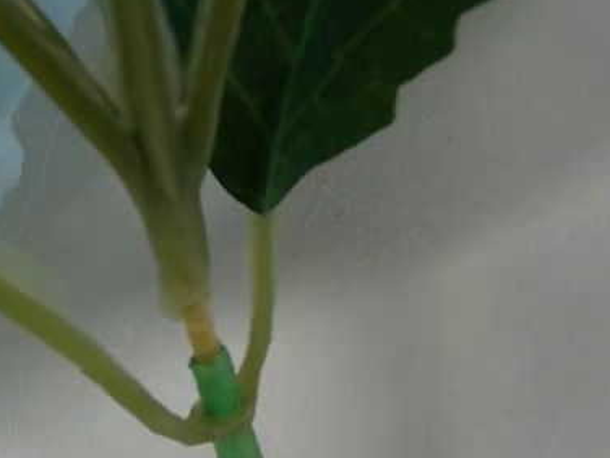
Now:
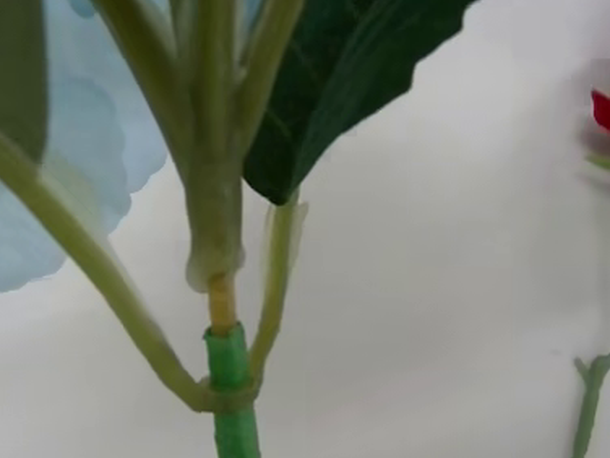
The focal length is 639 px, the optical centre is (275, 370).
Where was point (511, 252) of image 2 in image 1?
out of view
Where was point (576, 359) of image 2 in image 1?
out of view
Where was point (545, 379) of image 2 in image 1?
out of view
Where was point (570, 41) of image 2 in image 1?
out of view
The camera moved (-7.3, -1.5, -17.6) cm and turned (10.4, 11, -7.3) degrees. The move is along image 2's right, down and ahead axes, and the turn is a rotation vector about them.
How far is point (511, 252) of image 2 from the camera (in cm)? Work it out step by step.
In image 1: out of view, so can't triangulate
Depth ≈ 26.8 cm
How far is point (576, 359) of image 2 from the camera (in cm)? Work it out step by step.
In image 1: out of view, so can't triangulate
Depth ≈ 28.1 cm
